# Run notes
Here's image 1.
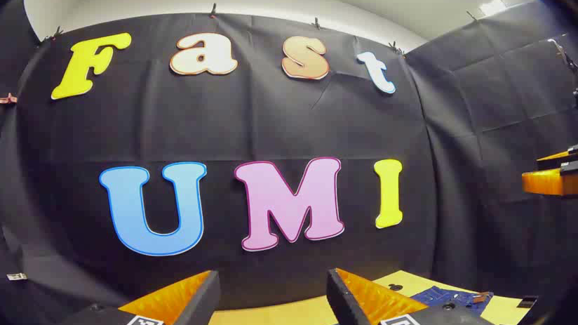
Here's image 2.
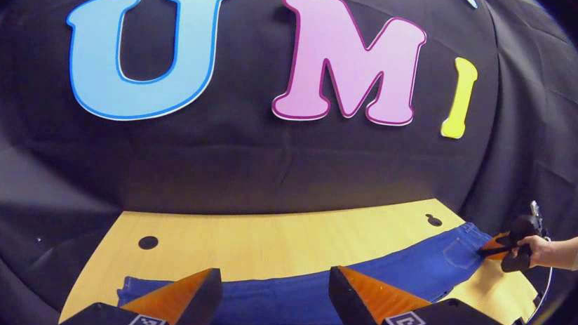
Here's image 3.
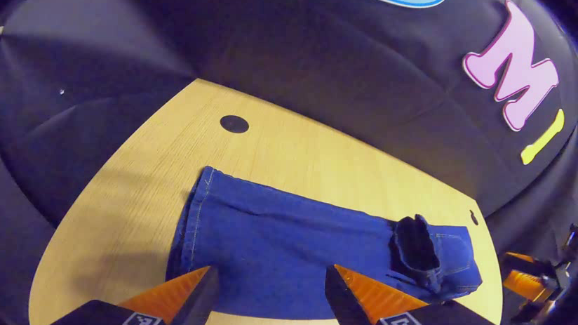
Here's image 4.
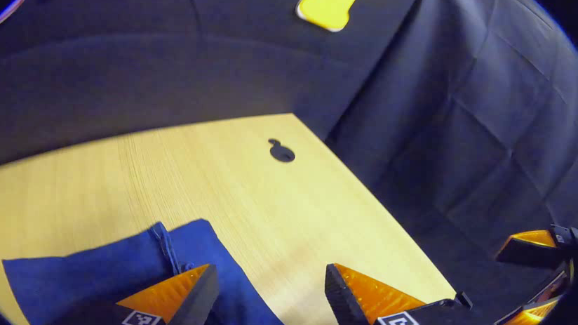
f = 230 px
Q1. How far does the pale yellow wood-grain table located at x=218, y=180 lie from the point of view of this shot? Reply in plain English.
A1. The pale yellow wood-grain table located at x=218, y=180 sits about 35.7 cm away.

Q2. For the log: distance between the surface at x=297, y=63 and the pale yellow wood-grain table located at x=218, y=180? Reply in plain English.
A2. It comes to 30.2 cm.

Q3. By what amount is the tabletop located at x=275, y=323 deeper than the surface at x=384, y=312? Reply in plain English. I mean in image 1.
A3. Something like 48.2 cm.

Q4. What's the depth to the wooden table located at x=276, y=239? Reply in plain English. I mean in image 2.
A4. I'd say 52.1 cm.

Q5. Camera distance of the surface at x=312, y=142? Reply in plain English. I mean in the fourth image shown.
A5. The depth is 55.2 cm.

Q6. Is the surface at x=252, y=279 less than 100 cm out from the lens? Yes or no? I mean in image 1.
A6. yes

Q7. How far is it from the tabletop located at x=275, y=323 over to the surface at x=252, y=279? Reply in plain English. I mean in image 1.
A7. Straight line: 20.2 cm.

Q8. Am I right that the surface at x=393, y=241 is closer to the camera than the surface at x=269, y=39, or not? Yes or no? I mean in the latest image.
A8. no

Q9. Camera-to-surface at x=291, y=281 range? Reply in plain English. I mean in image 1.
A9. The depth is 65.6 cm.

